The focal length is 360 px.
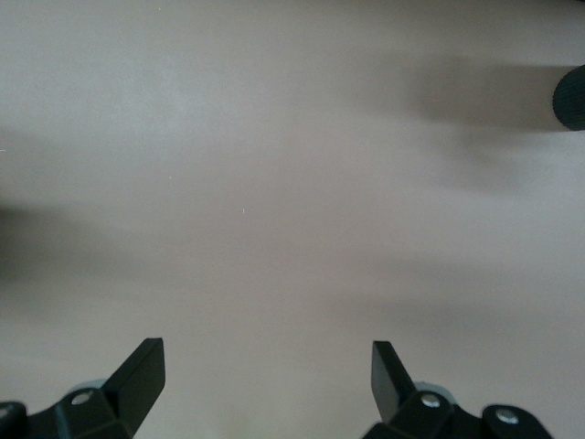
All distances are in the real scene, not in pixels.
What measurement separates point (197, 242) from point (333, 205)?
0.234 m

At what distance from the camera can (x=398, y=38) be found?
53.7cm

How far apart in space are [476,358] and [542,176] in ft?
1.054

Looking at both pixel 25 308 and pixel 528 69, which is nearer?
pixel 528 69

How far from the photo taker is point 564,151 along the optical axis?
552mm

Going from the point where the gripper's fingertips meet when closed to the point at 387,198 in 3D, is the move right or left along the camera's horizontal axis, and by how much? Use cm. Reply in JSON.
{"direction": "right", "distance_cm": 16.0}

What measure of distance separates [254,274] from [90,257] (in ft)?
0.938

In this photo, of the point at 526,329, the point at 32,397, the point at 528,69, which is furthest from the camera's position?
the point at 32,397

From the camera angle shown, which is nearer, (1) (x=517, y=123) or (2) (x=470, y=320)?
(1) (x=517, y=123)

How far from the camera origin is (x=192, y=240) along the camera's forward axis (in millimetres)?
593

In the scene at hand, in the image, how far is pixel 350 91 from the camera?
55.1 centimetres

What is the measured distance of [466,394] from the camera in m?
0.617

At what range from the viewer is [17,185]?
59.0 cm

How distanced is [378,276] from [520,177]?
275 millimetres

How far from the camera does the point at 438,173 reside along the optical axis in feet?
1.850

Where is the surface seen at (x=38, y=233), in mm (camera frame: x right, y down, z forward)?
(-439, 22, 601)

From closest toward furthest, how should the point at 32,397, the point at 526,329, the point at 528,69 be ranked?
the point at 528,69
the point at 526,329
the point at 32,397

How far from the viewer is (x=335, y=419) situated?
2.076ft

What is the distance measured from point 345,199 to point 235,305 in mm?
260

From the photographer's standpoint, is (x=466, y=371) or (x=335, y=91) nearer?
(x=335, y=91)

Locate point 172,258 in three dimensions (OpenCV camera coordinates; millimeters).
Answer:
(-208, 64, 599)

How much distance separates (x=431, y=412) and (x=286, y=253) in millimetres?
495

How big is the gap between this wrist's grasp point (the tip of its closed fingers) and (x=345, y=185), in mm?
434

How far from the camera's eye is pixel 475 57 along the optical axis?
0.537 metres

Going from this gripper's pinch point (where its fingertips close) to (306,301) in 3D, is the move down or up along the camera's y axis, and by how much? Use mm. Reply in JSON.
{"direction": "down", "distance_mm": 77}

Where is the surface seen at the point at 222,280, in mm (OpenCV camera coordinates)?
(-123, 101, 602)

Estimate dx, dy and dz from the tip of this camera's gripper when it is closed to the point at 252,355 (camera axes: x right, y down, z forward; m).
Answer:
(-0.063, 0.176, 0.456)
